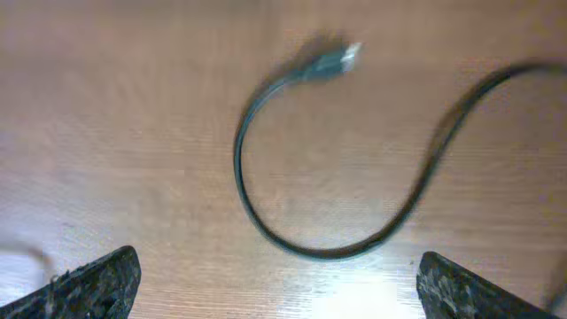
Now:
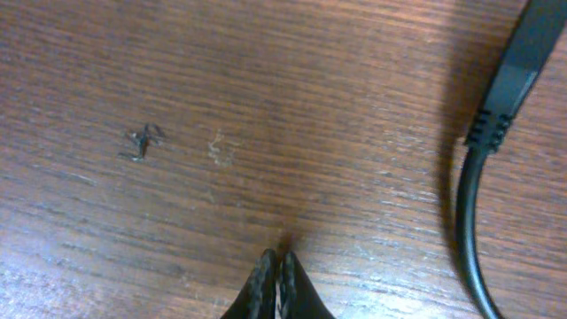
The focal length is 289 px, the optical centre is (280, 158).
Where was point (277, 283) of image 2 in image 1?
on the gripper
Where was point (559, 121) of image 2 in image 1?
[129, 83]
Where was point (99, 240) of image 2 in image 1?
out of view
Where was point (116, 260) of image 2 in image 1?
out of view
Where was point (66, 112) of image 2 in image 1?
out of view
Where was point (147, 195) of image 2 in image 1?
out of view
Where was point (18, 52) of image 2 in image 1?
out of view
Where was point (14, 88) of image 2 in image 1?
out of view
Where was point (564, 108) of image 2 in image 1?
[130, 78]
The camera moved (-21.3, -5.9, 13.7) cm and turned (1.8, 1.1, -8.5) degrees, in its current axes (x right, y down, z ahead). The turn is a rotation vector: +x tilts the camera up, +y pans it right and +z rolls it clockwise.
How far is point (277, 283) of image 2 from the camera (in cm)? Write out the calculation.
Same point in image 1: it moves with the camera, so can't triangulate
Depth by eye ≈ 9.5 cm
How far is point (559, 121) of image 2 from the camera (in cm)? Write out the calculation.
Same point in image 1: (129, 83)
Lens distortion: small
With the camera's turn undone = (129, 83) rotated by (-1.8, -1.1, 8.5) degrees = (135, 70)
Disparity in x = 135 − 559 = -424 px
Pixels from centre = 135 − 280 = -145 px
Depth = (focal length × move right − pixels from centre × move ahead) ÷ disparity = (289 × (-21.3) − (-145) × 13.7) ÷ (-424) = (-6155.7 − (-1986.5)) ÷ (-424) = -4169.2 ÷ (-424) = 9.8 cm
